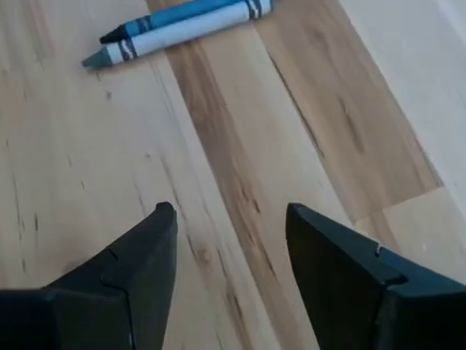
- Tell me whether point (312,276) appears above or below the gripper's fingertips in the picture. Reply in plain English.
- Point (312,276) appears below the gripper's fingertips in the picture.
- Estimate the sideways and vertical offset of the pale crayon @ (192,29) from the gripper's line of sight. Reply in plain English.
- The offset is 1.7 centimeters left and 5.5 centimeters up.
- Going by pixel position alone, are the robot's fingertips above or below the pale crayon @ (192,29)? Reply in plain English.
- In the picture, the robot's fingertips are below the pale crayon @ (192,29).
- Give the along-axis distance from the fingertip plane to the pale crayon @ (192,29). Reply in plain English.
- Approx. 7.1 centimeters.
